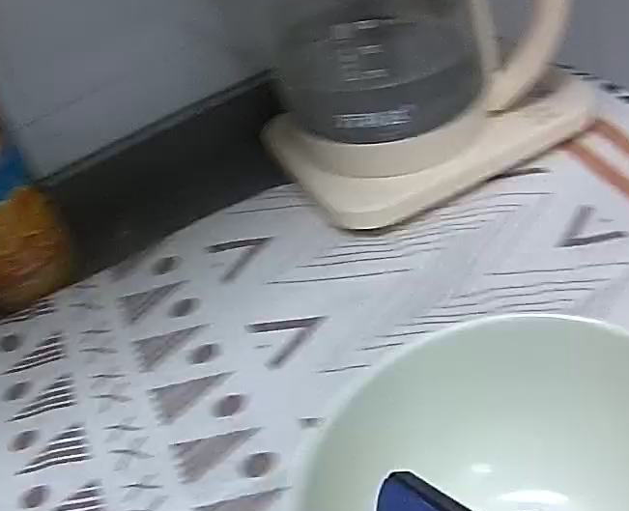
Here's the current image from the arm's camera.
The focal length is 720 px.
Which is the far one, point (71, 220) or point (455, 11)? point (71, 220)
Quick one: how much further out is point (193, 404) than point (394, 440), in meters? 0.143 m
Can you estimate how far point (84, 234) is from point (193, 404), in meters? 0.204 m
Estimate the distance from the camera to point (136, 295). Answer in meters. 0.478 m
How far away from the viewer does point (244, 259) sit, in meters? 0.479 m
Need depth of point (84, 234) from the camera. Answer in meters. 0.535 m
How far is point (71, 220) located from point (244, 259), in meters? 0.157 m
